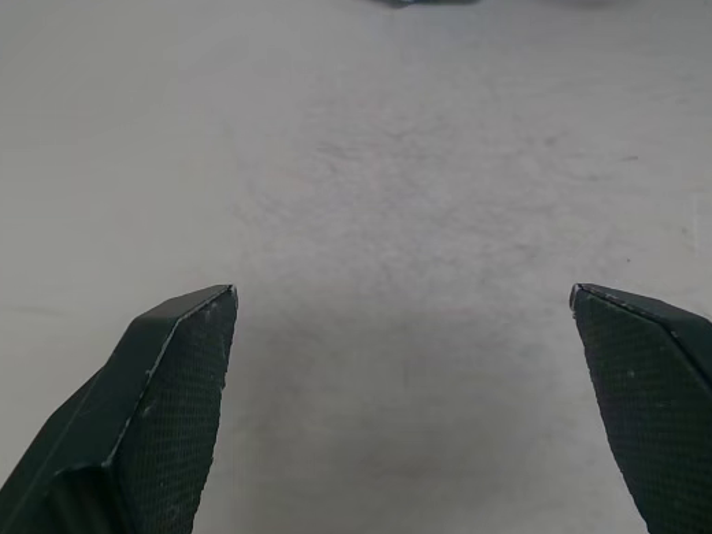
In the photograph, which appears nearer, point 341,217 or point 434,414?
point 434,414

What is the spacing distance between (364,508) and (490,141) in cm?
15.8

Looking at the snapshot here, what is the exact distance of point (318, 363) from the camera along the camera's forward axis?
178 mm

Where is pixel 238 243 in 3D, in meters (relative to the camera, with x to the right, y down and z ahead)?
(-0.047, -0.010, 0.216)

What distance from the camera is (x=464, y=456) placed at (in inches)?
5.82

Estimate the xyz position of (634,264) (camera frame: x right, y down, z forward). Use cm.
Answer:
(9.6, -0.1, 18.6)

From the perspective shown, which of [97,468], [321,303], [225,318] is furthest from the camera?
[321,303]

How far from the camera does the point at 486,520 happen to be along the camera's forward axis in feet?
0.442

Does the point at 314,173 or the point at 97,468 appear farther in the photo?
the point at 314,173

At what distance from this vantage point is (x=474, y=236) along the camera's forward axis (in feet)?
0.666

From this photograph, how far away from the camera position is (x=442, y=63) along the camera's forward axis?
0.268 meters

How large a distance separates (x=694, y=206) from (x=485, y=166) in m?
0.079

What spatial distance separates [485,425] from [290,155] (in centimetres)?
14.6

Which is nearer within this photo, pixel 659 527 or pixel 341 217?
pixel 659 527

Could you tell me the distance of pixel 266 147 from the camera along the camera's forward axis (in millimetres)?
248

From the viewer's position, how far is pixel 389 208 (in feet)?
0.715

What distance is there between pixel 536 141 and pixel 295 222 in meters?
0.107

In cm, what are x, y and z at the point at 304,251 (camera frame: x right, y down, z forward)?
(-2.0, -0.6, 21.0)

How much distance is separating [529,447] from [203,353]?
0.323 ft

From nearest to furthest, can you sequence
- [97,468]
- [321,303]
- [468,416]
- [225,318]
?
[97,468]
[225,318]
[468,416]
[321,303]

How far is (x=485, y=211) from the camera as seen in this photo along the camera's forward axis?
0.209 metres

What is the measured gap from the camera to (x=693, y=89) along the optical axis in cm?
23.3

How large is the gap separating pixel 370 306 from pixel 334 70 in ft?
0.470
